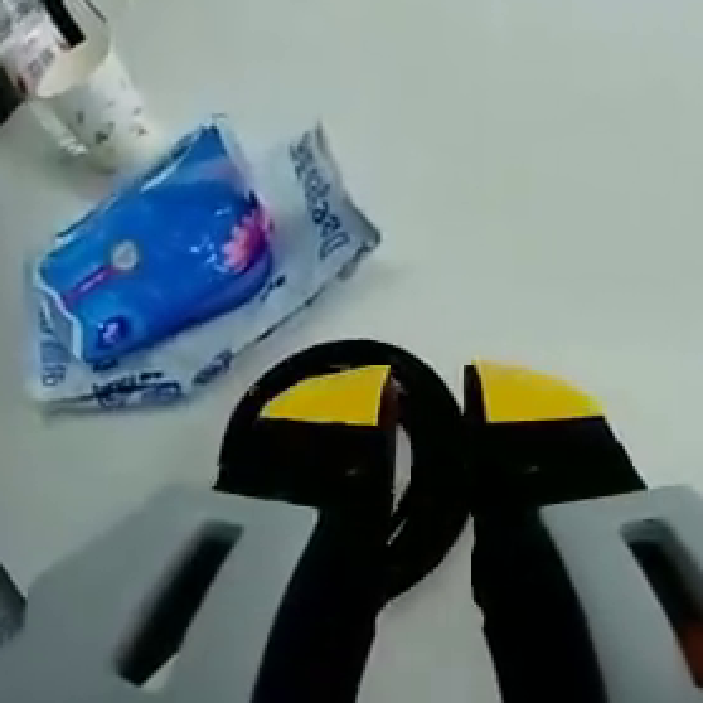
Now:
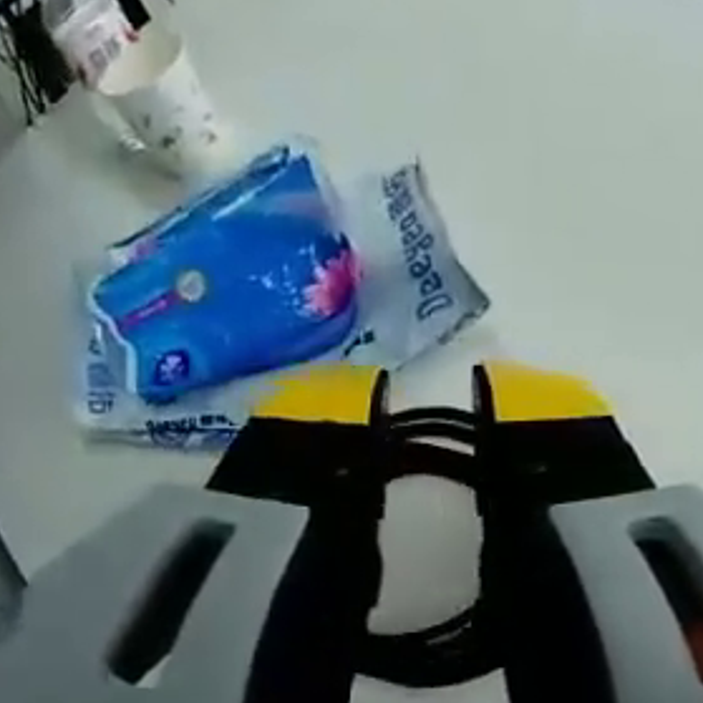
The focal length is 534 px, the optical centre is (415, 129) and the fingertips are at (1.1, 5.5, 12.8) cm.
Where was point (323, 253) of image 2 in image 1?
[238, 212]
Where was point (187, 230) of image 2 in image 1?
[119, 208]
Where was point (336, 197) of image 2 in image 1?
[245, 161]
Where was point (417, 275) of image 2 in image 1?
[318, 221]
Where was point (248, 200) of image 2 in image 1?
[170, 173]
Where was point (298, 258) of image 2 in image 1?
[216, 219]
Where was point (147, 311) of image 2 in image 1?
[87, 283]
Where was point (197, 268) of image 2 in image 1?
[129, 239]
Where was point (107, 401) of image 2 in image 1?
[58, 374]
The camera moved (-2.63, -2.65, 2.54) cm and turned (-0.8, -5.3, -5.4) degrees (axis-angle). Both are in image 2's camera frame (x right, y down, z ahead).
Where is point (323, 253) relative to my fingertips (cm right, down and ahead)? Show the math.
Match in image 1: (238, 212)
Lens distortion: small
Without the rotation = (238, 212) rotated by (0.8, 5.3, 5.4) degrees = (285, 188)
Disparity in y = 188 - 253 = -65 px
Pixels from centre = 188 - 129 = 59 px
Depth = (focal length · move down - pixels from centre · move ahead) / disparity = (534 · (-2.65) - 59 · 2.54) / (-65) = (-1415.1 - 149.86) / (-65) = -1564.96 / (-65) = 24.1 cm
Right of the camera ≈ -4.3 cm
Down from the camera ≈ 5.8 cm
Offset = (right, down, depth) - fingertips = (-4.3, 5.8, 24.1) - (1.1, 5.5, 12.8) = (-5.4, 0.3, 11.3) cm
Between the fingers? no
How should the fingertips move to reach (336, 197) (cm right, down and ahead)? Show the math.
Match in image 1: (245, 161)
Lens distortion: small
Without the rotation = (245, 161) rotated by (0.8, 5.3, 5.4) degrees = (296, 139)
Disparity in y = 139 - 197 = -58 px
Pixels from centre = 139 - 129 = 10 px
Depth = (focal length · move down - pixels from centre · move ahead) / disparity = (534 · (-2.65) - 10 · 2.54) / (-58) = (-1415.1 - 25.4) / (-58) = -1440.5 / (-58) = 24.8 cm
Right of the camera ≈ -3.8 cm
Down from the camera ≈ 3.3 cm
Offset = (right, down, depth) - fingertips = (-3.8, 3.3, 24.8) - (1.1, 5.5, 12.8) = (-4.9, -2.2, 12.0) cm
Between the fingers? no
